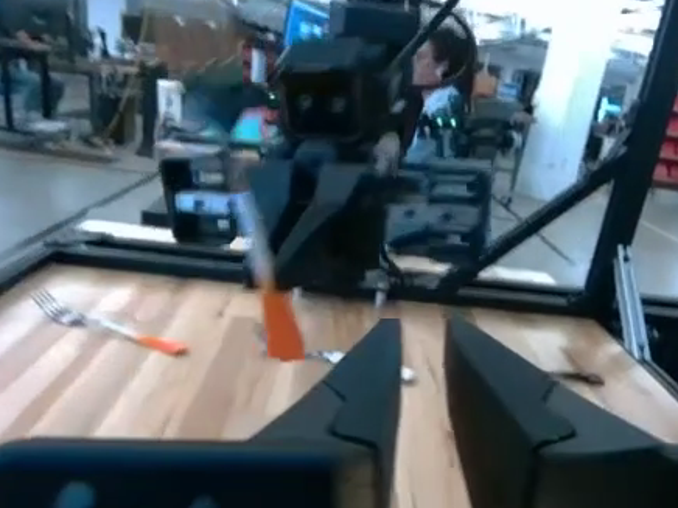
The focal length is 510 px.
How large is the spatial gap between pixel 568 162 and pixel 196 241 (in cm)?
530.0

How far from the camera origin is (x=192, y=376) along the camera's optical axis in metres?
0.47

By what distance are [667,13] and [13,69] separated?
19.941ft

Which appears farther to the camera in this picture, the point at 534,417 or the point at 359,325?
the point at 359,325

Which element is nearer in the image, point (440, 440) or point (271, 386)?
point (440, 440)

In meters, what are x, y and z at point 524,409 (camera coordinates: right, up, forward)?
(0.024, -0.020, 0.064)

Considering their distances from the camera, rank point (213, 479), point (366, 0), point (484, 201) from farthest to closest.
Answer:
point (366, 0), point (484, 201), point (213, 479)

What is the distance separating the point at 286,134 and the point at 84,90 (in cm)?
587.9

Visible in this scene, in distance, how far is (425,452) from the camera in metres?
0.40

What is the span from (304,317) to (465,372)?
519 millimetres

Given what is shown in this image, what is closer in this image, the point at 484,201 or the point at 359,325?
the point at 484,201

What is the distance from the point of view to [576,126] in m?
4.74

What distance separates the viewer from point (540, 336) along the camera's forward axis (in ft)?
2.01

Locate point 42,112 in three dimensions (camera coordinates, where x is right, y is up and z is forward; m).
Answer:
(-3.017, 1.449, 5.396)

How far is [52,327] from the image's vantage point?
52.4 cm

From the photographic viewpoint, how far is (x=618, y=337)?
63.2cm

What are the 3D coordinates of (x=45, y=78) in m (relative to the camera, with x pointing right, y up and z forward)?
(-2.902, 1.749, 5.240)

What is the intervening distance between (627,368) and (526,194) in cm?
491.3

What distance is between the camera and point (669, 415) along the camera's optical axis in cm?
47.4

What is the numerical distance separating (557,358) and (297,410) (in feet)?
1.88

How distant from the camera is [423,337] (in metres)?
0.58

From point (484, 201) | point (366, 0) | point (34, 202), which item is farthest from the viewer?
point (34, 202)

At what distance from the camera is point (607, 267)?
652 mm
